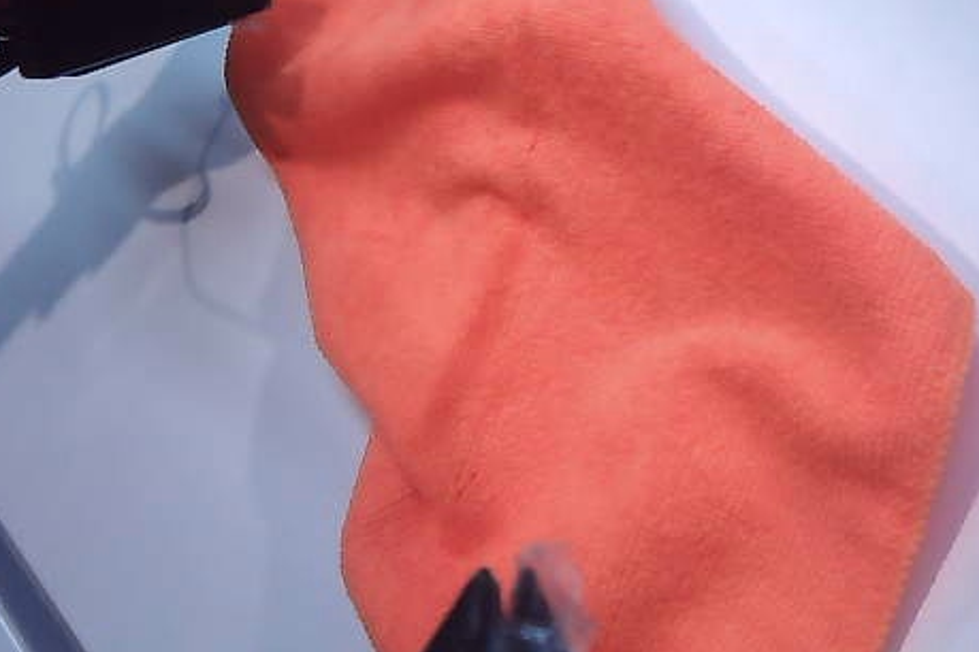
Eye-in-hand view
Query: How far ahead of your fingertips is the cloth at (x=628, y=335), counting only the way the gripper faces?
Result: approx. 0.148 metres
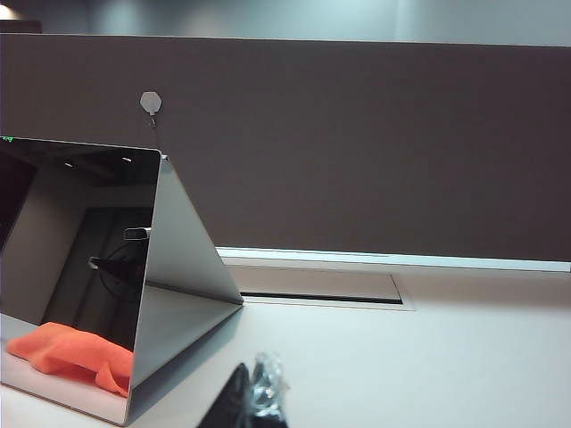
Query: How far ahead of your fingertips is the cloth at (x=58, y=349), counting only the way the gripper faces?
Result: approx. 0.169 metres
